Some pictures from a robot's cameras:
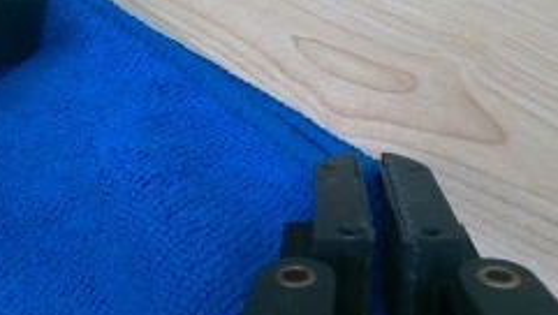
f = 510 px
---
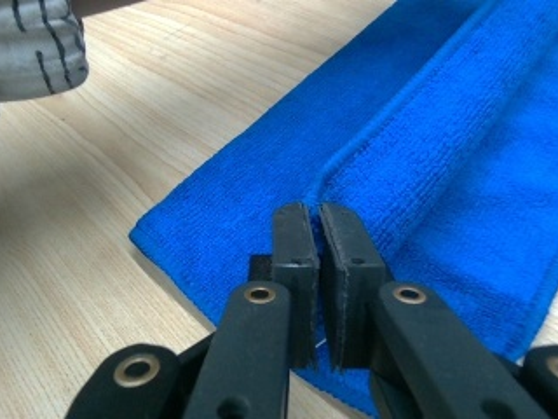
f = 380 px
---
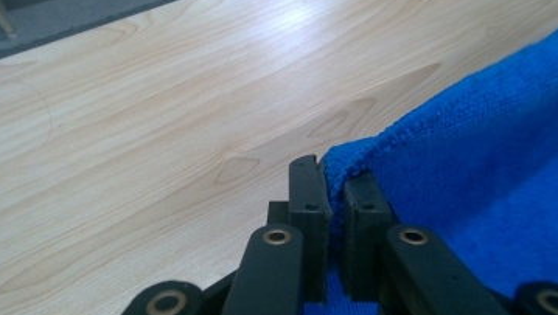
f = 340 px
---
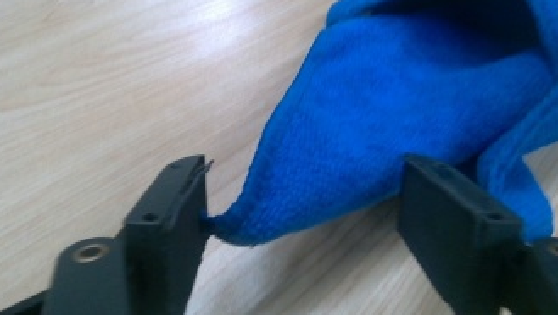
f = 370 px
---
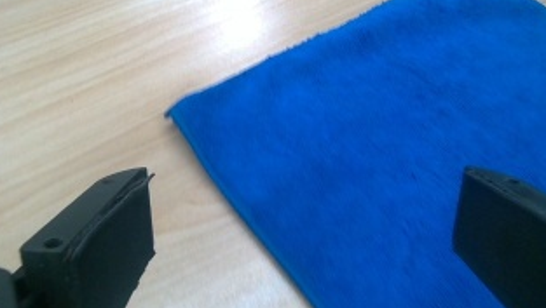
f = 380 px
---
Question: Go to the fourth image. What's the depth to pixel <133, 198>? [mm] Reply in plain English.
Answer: Seen from the camera, pixel <133, 198> lies at a depth of 154mm.

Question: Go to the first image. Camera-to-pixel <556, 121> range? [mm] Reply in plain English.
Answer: The photo places pixel <556, 121> at a depth of 116mm.

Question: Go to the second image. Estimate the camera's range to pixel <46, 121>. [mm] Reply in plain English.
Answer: Along the camera's viewing axis, pixel <46, 121> is 245mm out.

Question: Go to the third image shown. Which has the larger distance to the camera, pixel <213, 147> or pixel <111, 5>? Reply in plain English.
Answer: Between pixel <213, 147> and pixel <111, 5>, the more distant from the lens is pixel <111, 5>.

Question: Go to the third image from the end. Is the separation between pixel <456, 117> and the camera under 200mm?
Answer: Yes

